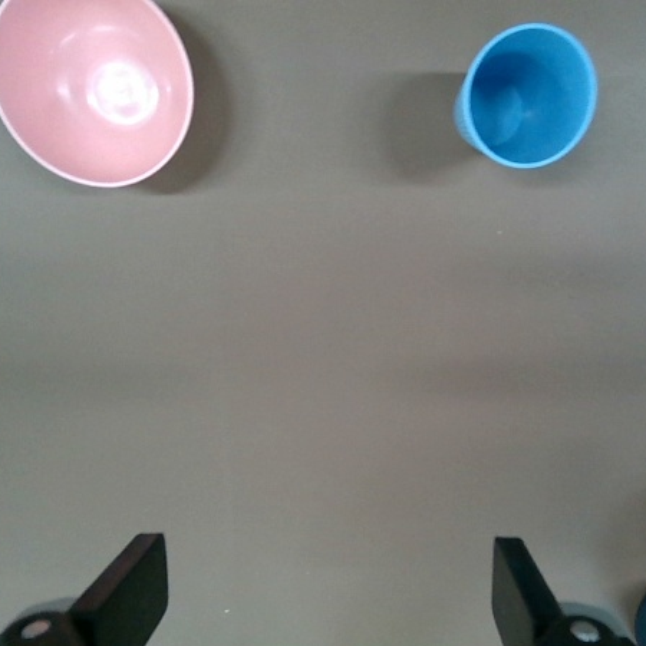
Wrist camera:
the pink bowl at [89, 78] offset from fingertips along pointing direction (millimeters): 282
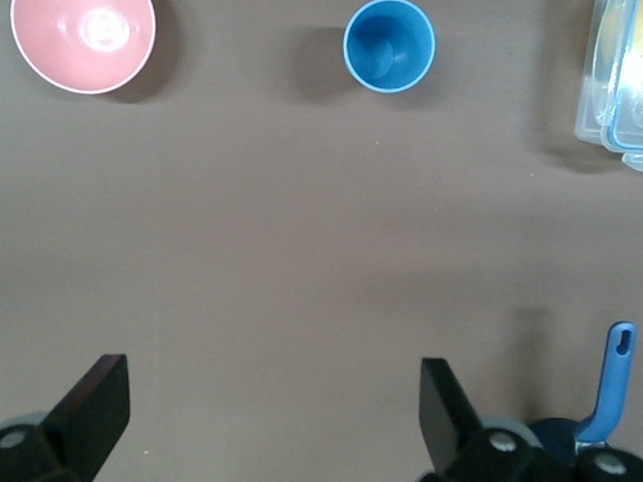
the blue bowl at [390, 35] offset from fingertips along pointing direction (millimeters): 385
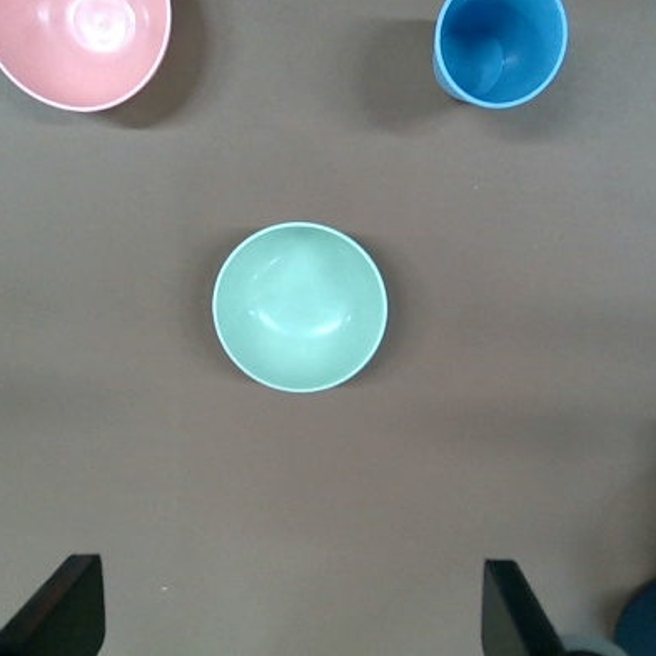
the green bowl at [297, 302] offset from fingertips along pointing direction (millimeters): 394
